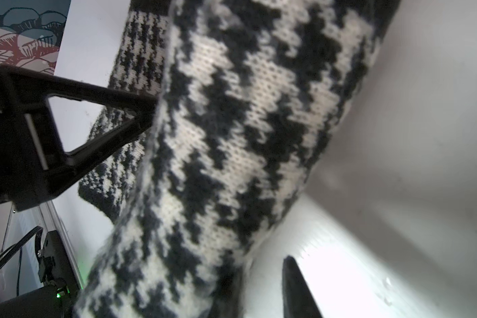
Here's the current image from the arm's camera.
jaws-to-zigzag fabric seen at (x=282, y=9) translation	right 0.6cm, up 9.0cm and forward 0.4cm
